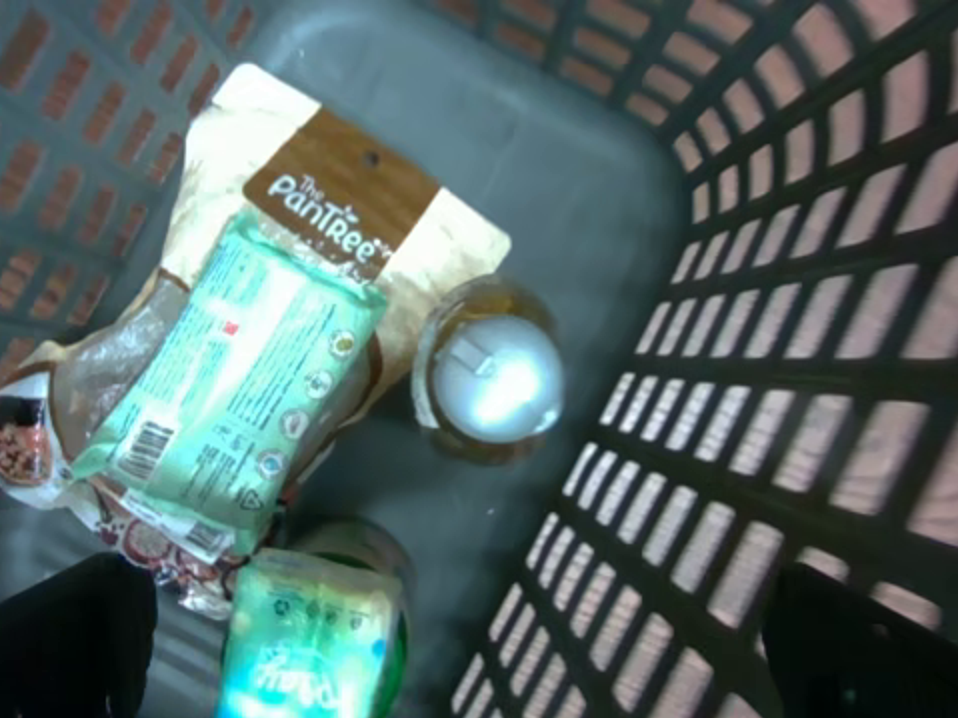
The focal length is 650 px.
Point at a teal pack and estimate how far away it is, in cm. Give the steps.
Location: (195, 443)
Edges: (163, 506), (317, 268)
Apparent size = √((317 - 163)² + (506 - 268)²) = 283 px
Physical size ≈ 11.7 cm
Distance from the camera = focal length · physical size / apparent size = 650 · 11.7 / 283 = 26.9 cm
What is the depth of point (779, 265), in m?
0.218
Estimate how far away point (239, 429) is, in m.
0.263
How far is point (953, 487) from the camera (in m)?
0.119
